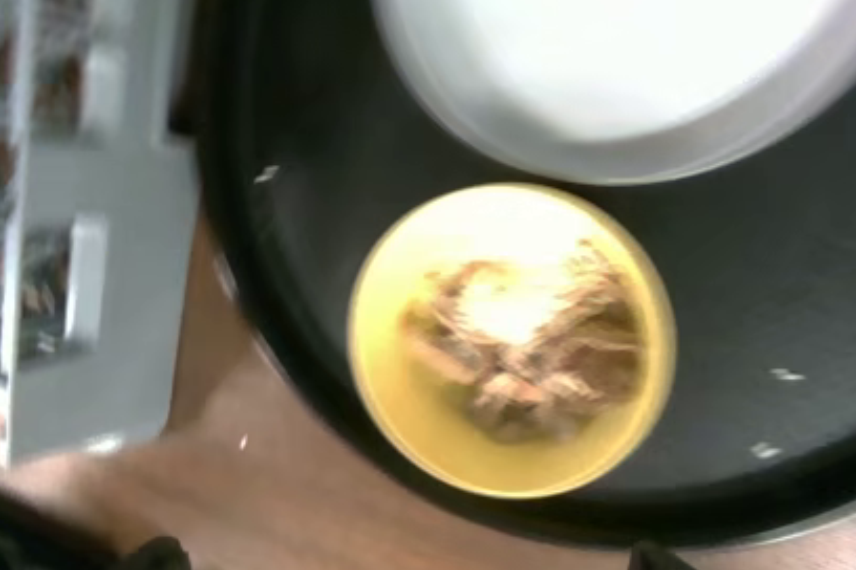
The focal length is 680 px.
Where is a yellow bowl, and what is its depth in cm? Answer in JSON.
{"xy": [512, 221], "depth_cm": 27.0}
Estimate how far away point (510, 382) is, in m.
0.29
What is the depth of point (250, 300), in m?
0.33
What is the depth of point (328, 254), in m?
0.33
